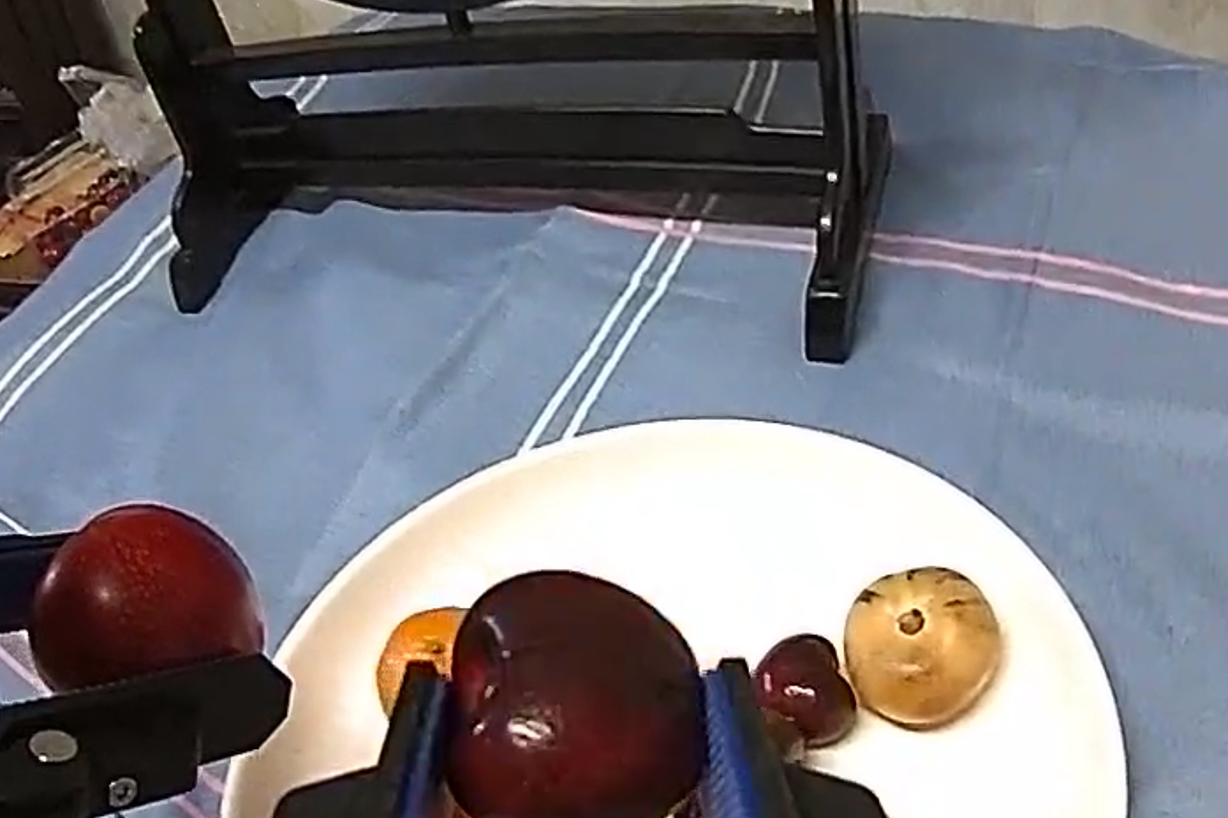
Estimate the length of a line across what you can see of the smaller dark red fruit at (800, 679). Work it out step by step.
Physical span ≈ 3.2 cm
Opposite edges: (785, 640), (825, 744)
Span in pixels = √((825 - 785)² + (744 - 640)²) = 111 px
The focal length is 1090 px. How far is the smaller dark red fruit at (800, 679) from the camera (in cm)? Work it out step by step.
Distance from the camera = focal length × physical span / span in pixels = 1090 × 3.2 / 111 = 31.4 cm
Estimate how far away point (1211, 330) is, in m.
0.367
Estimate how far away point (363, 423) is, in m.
0.450
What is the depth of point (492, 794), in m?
0.105
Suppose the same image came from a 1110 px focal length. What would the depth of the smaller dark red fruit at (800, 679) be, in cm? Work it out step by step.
Distance from the camera = focal length × physical span / span in pixels = 1110 × 3.2 / 111 = 32.0 cm
